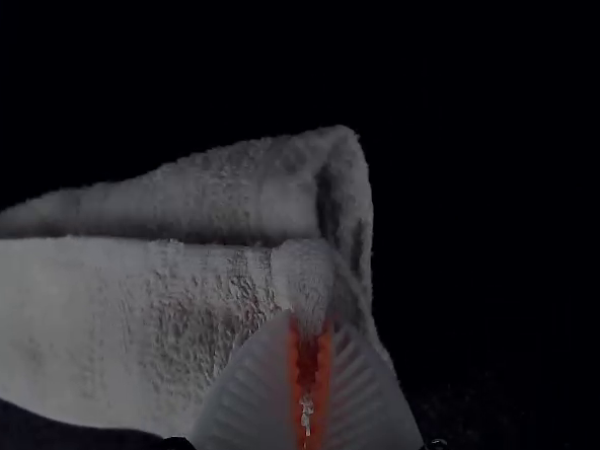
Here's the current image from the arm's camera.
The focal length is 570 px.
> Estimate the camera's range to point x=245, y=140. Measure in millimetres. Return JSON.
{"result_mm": 174}
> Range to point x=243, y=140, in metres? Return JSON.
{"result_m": 0.176}
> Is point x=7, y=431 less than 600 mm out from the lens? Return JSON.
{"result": true}
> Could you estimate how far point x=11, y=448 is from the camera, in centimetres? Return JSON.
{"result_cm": 26.5}
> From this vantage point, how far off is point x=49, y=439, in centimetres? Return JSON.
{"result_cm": 23.5}
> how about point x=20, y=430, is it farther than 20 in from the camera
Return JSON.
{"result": false}
